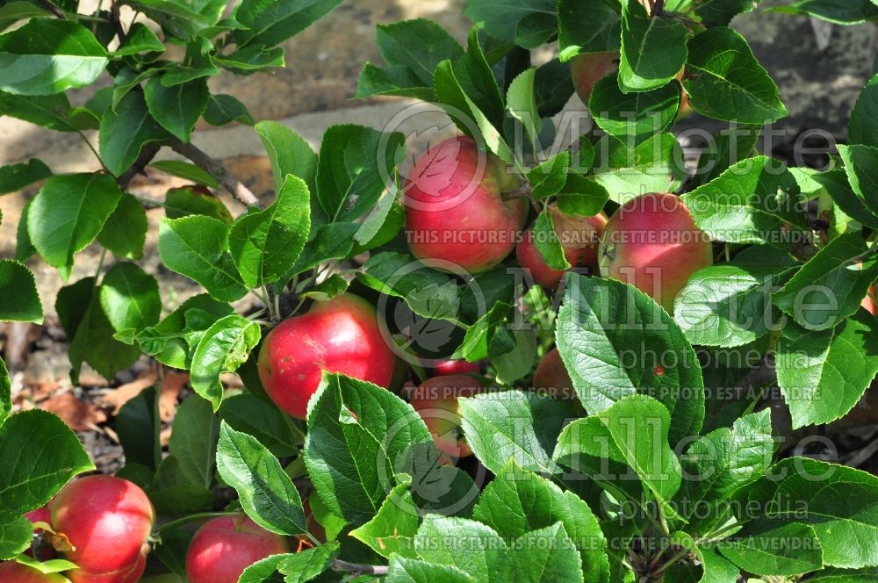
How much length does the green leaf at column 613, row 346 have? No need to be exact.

approx. 9 centimetres

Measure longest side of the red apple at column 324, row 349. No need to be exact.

approx. 7 centimetres

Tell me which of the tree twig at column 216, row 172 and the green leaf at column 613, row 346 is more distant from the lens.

the tree twig

